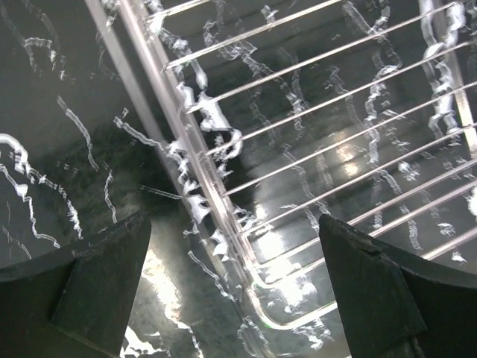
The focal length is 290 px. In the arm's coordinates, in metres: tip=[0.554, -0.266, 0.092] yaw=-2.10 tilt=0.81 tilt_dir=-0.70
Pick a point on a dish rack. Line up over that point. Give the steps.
Dish rack: at (141, 22)
Spot straight below the gripper: (219, 200)
Gap right in the picture ≈ -0.055 m
Gap up in the picture ≈ 0.123 m
Picture right, in the arm's axes = (cos(yaw), sin(yaw)) = (cos(-2.10), sin(-2.10)) = (-0.505, -0.863)
Picture up, in the arm's axes = (-sin(yaw), cos(yaw)) = (0.863, -0.505)
Move = gap right · picture right + gap up · picture up = -0.055 · (-0.505, -0.863) + 0.123 · (0.863, -0.505) = (0.134, -0.015) m
Goal = tip + move = (0.554, -0.266) + (0.134, -0.015) = (0.688, -0.281) m
Distance to move = √(0.134² + (-0.015)²) = 0.135 m
Lined up before moving (within 0.02 m)? 0.135 ≥ 0.02, so no
